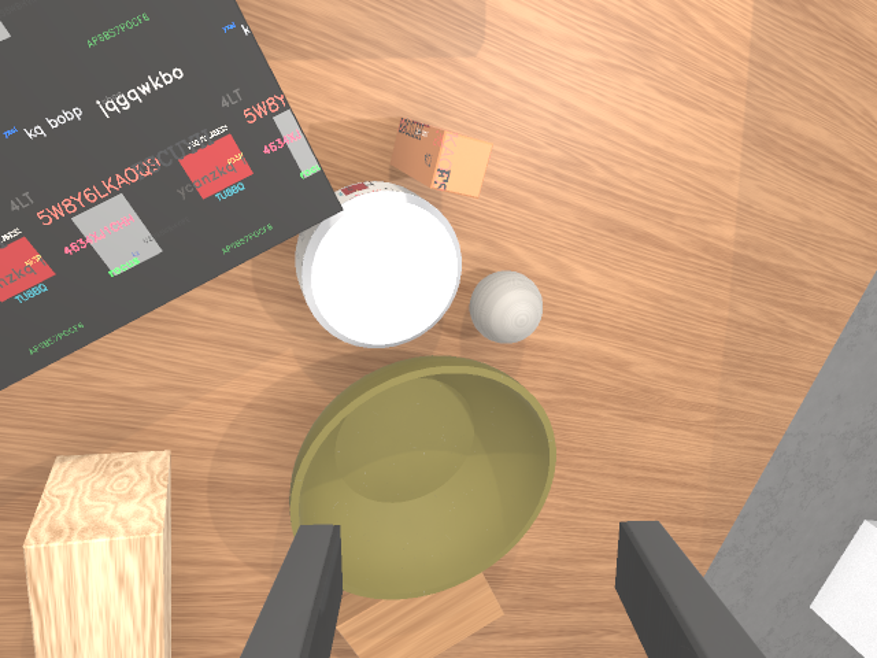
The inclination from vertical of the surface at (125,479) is 0 degrees.
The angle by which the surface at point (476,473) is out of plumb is 46 degrees.
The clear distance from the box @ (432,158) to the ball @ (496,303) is 6.4 centimeters.
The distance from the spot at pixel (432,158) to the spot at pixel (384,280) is 7.2 centimeters.
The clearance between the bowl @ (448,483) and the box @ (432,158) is 9.0 centimeters.
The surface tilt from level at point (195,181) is 0 degrees.
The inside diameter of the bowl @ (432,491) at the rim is 15.1 centimeters.
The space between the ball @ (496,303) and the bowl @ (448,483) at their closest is 1.5 centimeters.
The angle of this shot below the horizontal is 60 degrees.
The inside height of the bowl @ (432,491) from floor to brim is 5.1 centimeters.
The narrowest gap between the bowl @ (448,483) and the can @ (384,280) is 0.9 centimeters.
